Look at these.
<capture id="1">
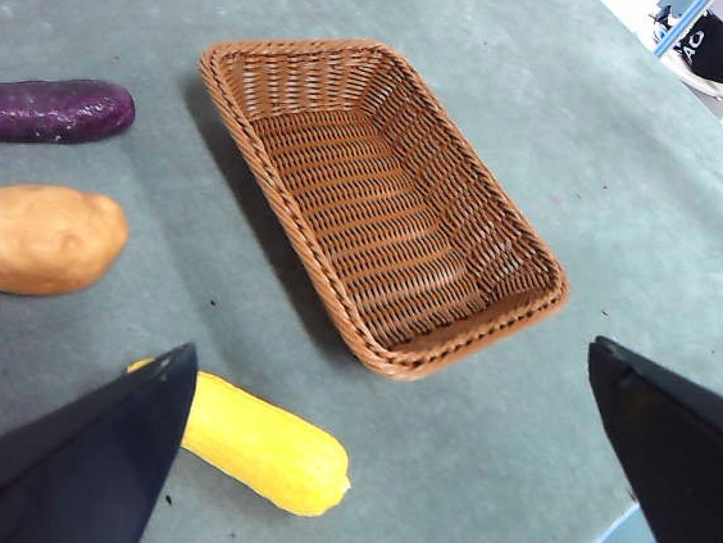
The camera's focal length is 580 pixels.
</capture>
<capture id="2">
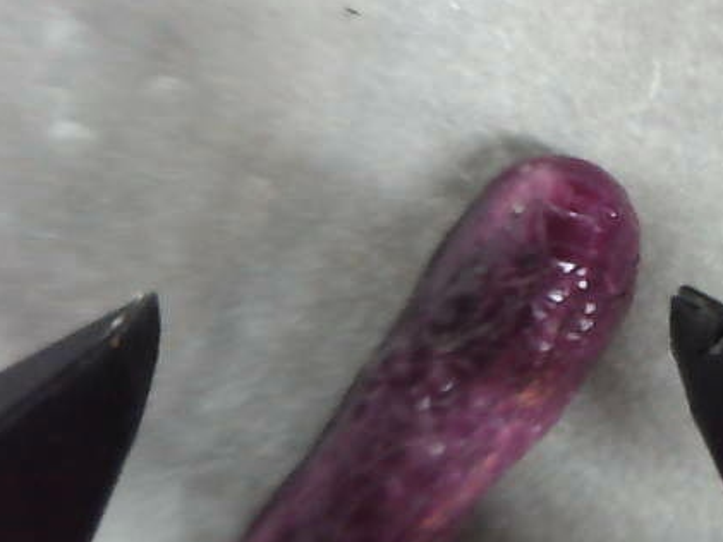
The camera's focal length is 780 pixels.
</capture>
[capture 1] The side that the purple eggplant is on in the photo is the left.
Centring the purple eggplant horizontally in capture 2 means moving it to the left.
